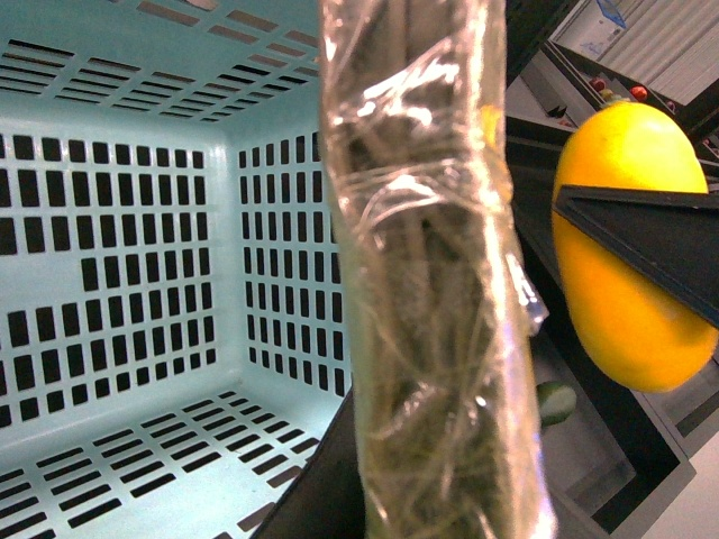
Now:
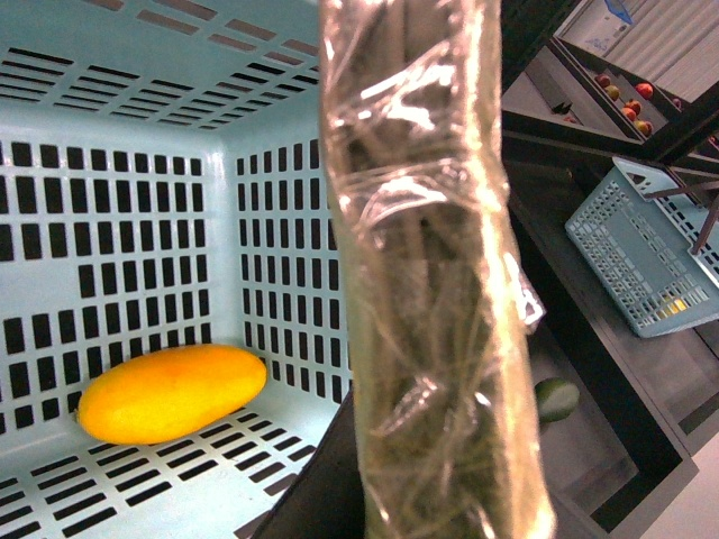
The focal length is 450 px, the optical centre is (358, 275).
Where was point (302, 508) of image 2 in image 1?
on the gripper
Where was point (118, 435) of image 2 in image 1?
moved
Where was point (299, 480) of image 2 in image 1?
on the gripper
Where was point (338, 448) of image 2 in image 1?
on the gripper
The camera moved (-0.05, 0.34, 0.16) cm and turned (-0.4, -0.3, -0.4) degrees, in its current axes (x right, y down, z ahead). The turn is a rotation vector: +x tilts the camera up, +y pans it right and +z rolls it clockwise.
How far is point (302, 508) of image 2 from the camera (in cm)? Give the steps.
Same point in image 1: it moves with the camera, so can't triangulate
Depth by eye ≈ 6.2 cm
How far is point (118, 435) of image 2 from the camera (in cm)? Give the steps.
Same point in image 1: it moved, so can't triangulate
Depth by eye ≈ 27.5 cm
